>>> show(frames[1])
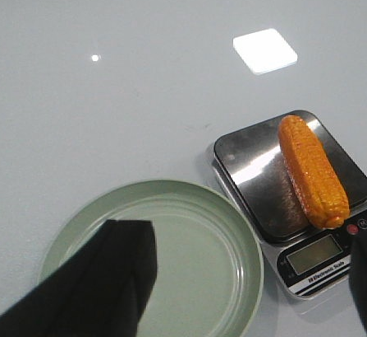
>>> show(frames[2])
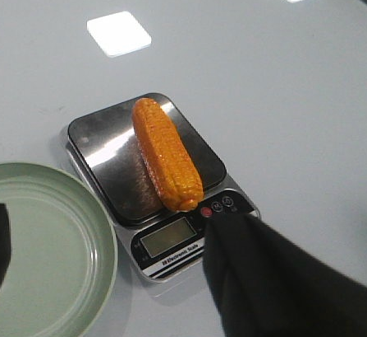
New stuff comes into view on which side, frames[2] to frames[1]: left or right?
left

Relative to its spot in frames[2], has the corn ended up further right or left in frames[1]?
right

